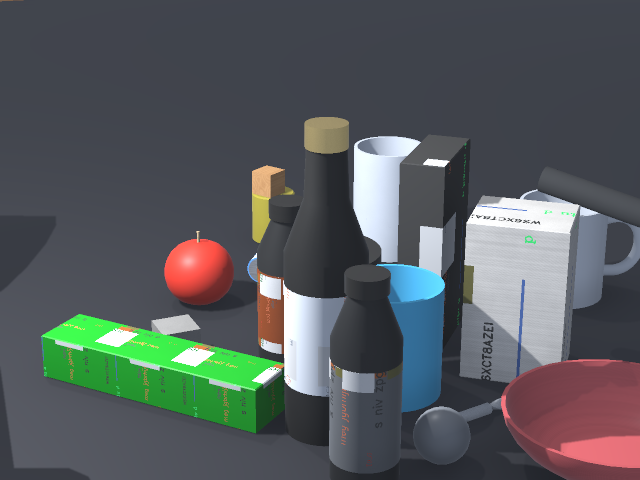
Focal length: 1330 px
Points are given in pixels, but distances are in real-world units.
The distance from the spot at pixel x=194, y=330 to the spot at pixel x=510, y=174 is 59.6 cm.
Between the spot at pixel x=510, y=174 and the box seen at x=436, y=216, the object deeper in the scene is the spot at pixel x=510, y=174.
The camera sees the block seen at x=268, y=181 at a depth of 130.2 cm.
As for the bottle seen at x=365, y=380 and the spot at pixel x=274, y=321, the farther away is the spot at pixel x=274, y=321.
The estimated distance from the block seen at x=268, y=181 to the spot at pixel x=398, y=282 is 29.8 cm.
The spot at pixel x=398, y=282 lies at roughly 104.1 cm from the camera.
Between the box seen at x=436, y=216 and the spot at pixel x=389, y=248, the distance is 23.7 cm.
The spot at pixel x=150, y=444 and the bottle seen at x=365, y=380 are 18.5 cm apart.
